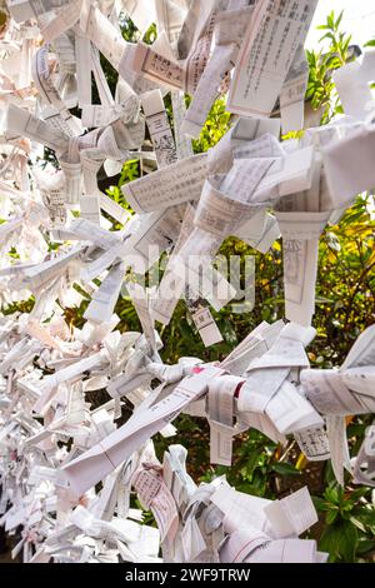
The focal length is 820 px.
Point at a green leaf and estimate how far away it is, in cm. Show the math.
Location: (340, 541)
Opposite edges: (340, 521), (341, 561)
Span in the image = sqrt((341 - 340)^2 + (561 - 521)^2) = 40 px
True span: about 4.8 cm
Depth = focal length * true span / span in the image = 820 * 4.8 / 40 = 98.4 cm
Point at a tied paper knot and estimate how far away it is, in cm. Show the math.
Location: (158, 499)
Opposite edges: (143, 464), (173, 539)
Span in the image = sqrt((173 - 143)^2 + (539 - 464)^2) = 81 px
True span: about 6.1 cm
Depth = focal length * true span / span in the image = 820 * 6.1 / 81 = 61.8 cm
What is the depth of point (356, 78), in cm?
49.4
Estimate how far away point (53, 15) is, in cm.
56.8
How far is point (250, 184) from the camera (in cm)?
49.8
